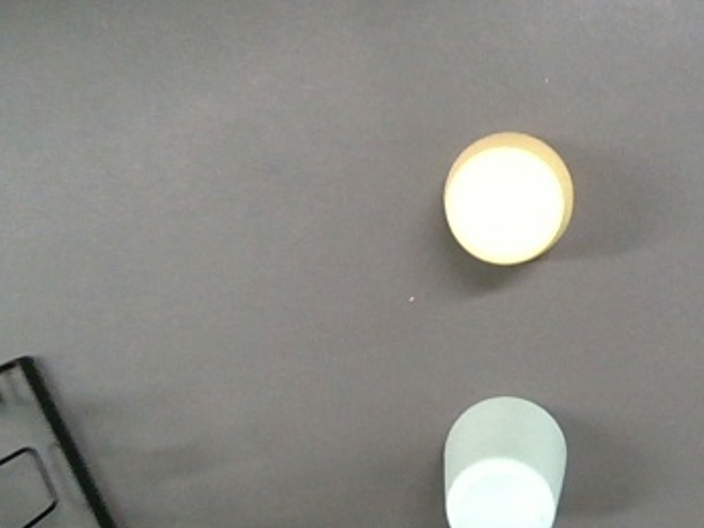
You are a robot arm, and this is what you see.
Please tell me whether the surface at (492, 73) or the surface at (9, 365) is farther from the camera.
The surface at (9, 365).
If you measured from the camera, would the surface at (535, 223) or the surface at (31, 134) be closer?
The surface at (535, 223).
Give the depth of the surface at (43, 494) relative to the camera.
0.549 m.
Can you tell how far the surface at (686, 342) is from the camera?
0.445 m.
